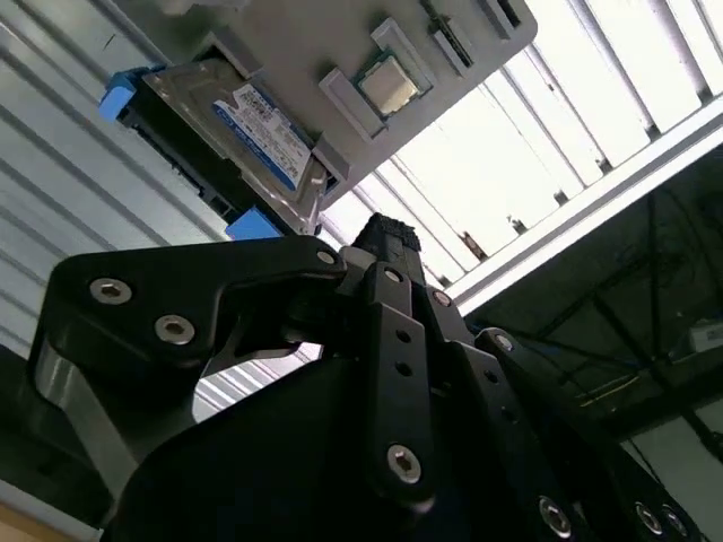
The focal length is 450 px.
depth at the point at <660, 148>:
13.6 in.
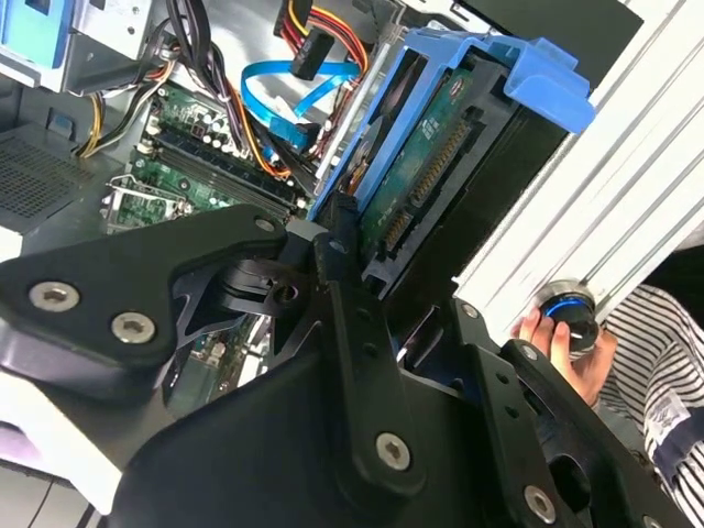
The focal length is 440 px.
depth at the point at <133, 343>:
2.5 in.
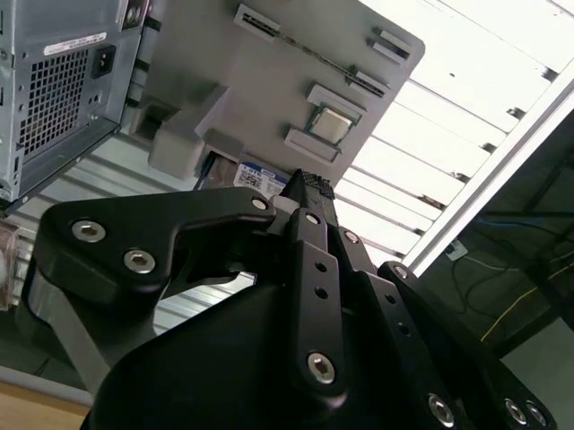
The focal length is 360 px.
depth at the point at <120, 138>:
14.9 in.
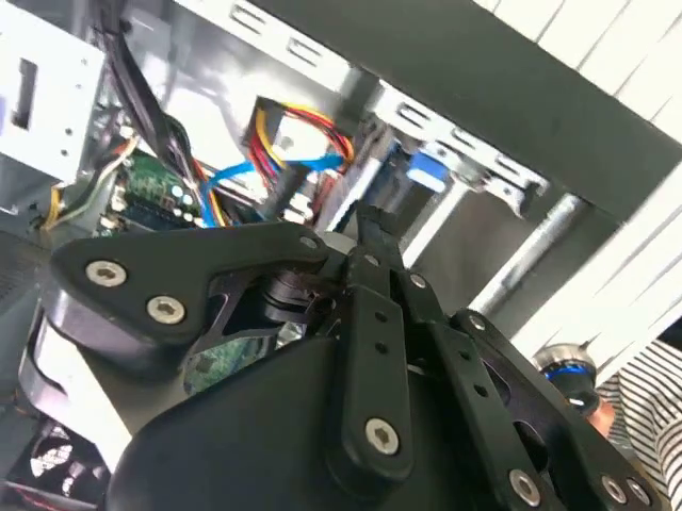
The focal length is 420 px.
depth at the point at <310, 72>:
6.1 in.
